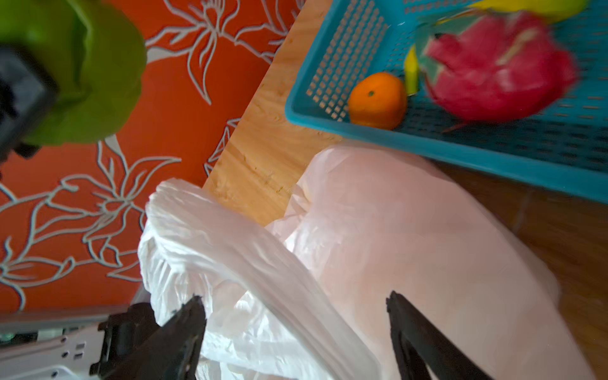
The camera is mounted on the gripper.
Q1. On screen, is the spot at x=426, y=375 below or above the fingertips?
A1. The spot at x=426, y=375 appears below the fingertips in the picture.

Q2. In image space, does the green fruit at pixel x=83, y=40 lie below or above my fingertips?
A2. In the frame, the green fruit at pixel x=83, y=40 is above the fingertips.

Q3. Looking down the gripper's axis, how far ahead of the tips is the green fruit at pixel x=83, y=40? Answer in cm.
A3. About 4.0 cm.

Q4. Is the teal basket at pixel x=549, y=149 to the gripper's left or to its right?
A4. Going by the photo, right.

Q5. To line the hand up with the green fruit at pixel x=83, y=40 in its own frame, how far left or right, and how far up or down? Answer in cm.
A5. The alignment correction needed for the green fruit at pixel x=83, y=40 in the gripper's own frame is 8.5 cm left and 9.7 cm up.

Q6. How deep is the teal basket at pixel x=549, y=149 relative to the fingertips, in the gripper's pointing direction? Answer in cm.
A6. About 12.2 cm.

